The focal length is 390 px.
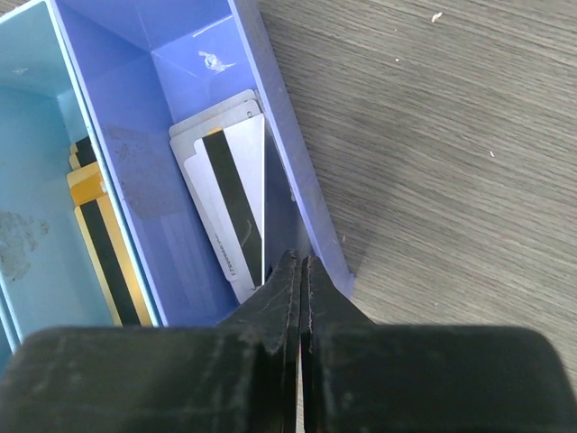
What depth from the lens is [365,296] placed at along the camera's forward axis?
0.218 m

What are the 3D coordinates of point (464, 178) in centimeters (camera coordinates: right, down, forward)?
(9.2, -2.0, 19.9)

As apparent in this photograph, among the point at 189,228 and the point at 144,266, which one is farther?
the point at 189,228

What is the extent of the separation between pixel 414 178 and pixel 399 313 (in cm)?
7.5

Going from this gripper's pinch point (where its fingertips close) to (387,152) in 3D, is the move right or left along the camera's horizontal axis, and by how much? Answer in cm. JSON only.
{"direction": "right", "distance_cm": 4.8}

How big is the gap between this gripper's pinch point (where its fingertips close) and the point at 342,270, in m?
0.051

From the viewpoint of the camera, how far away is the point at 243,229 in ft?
0.697

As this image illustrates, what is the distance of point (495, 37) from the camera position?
0.190 m

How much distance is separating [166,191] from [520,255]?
18.4 cm

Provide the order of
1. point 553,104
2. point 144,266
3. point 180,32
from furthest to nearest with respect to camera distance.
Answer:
point 180,32 > point 553,104 > point 144,266

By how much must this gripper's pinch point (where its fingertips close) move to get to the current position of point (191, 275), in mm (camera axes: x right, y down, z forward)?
(-52, 11, 42)

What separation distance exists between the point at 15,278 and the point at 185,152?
10.2 centimetres

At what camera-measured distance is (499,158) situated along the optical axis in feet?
0.637

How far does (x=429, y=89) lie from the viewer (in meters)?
0.200

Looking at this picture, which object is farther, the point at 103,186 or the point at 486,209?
the point at 103,186

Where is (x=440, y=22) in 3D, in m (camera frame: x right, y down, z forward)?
(0.078, -0.100, 0.196)

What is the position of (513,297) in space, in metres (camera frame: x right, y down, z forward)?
(0.118, 0.042, 0.197)

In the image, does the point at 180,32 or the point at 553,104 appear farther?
the point at 180,32

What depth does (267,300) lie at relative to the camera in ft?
0.314

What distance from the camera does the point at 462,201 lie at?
20.0 cm

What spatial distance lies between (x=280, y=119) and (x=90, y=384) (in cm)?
13.9

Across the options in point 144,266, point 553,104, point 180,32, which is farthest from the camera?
point 180,32

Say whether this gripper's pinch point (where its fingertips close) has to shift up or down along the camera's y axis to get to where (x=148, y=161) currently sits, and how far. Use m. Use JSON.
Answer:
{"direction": "up", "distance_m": 0.044}

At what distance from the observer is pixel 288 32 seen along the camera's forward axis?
0.710 feet

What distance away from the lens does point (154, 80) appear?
0.226 m

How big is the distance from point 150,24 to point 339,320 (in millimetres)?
196

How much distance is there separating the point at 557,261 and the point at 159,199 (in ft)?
0.659
